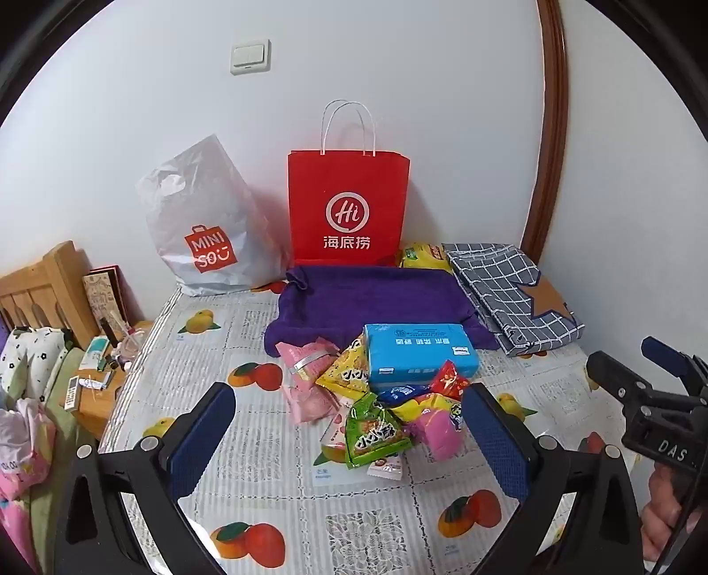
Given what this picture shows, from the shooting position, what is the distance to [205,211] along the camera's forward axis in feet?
1.340

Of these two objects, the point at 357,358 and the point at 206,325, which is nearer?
the point at 357,358

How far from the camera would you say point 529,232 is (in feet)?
2.255

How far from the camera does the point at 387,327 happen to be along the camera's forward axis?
0.388 meters

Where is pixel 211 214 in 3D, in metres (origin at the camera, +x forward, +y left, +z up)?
(0.415, 0.241, 0.163)

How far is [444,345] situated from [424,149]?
0.476 m

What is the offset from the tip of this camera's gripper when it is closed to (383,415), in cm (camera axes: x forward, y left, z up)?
(14.3, -3.7, -8.0)

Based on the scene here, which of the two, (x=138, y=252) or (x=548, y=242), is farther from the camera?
(x=548, y=242)

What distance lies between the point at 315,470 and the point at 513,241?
0.821 meters

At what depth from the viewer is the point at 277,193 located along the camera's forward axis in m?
0.581

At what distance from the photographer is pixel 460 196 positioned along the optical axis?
2.073 feet

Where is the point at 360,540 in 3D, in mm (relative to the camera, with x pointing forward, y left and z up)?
(202, -12, -238)

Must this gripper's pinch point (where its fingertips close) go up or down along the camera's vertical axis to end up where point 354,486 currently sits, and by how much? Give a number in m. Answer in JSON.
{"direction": "down", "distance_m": 0.162}

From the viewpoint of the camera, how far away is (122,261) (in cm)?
59.9

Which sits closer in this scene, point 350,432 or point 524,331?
point 350,432

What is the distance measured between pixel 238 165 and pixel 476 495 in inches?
29.06

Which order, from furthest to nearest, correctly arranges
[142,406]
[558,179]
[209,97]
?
[558,179] > [209,97] > [142,406]

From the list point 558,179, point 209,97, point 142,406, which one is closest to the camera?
point 142,406

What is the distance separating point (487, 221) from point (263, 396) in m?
0.714

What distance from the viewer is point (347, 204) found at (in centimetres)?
50.3

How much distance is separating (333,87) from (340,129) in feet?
0.346

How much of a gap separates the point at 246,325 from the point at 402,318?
0.935 ft

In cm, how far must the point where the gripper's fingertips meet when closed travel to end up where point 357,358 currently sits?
20.7

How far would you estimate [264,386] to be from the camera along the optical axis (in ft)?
1.189

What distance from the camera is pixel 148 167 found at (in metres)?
0.474

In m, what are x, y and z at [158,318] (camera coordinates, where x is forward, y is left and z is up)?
(0.461, 0.391, -0.023)

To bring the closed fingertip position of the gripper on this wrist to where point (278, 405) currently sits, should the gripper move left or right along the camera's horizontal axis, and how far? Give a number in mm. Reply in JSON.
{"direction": "left", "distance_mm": 94}
